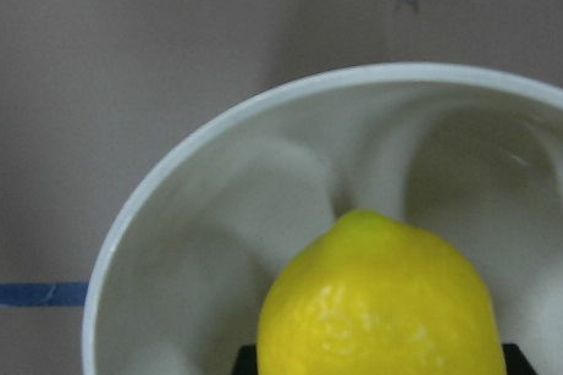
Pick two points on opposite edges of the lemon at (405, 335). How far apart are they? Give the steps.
Real size ≈ 5.8 cm
Endpoints: (258, 335), (497, 335)
Size in pixels = 497 − 258 = 239 px
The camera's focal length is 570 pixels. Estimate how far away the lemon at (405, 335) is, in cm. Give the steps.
Depth = focal length × real size ÷ size in pixels = 570 × 5.8 ÷ 239 = 13.8 cm
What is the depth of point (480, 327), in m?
0.135
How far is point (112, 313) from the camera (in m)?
0.135
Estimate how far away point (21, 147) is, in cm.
20.0
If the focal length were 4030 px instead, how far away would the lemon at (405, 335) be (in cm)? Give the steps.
Depth = focal length × real size ÷ size in pixels = 4030 × 5.8 ÷ 239 = 97.8 cm
